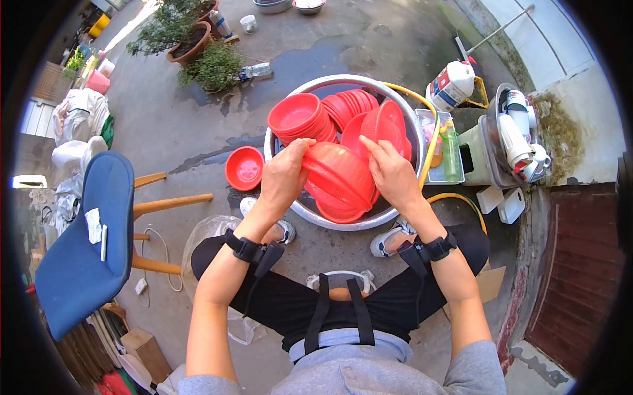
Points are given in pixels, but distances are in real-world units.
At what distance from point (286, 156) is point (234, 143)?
616 millimetres

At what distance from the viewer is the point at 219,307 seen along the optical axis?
0.901 ft

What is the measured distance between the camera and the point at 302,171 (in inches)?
12.96

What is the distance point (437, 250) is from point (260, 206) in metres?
0.302

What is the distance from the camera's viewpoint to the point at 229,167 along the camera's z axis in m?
0.761

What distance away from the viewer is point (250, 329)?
76.7 centimetres

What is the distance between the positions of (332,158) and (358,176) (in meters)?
0.051

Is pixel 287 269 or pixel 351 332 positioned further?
pixel 287 269

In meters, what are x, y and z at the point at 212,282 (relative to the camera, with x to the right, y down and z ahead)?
(-0.177, 0.128, 0.278)

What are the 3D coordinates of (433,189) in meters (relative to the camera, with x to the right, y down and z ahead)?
(0.458, -0.058, 0.742)

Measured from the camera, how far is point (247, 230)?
310 mm

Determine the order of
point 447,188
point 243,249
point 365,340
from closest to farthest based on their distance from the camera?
point 243,249 → point 365,340 → point 447,188

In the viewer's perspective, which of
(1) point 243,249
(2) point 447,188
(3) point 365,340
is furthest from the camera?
(2) point 447,188

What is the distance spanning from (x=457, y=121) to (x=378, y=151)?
2.612ft

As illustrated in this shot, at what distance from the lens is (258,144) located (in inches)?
30.54

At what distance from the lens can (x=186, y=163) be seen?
31.77 inches

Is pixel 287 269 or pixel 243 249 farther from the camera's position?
pixel 287 269

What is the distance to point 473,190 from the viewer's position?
740 millimetres

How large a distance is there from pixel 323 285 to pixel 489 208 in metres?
0.836

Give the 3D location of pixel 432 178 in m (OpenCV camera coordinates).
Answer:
(0.430, -0.100, 0.696)

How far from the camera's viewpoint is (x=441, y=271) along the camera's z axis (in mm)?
292

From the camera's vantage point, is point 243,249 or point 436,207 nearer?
point 243,249

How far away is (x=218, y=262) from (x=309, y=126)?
1.407 feet
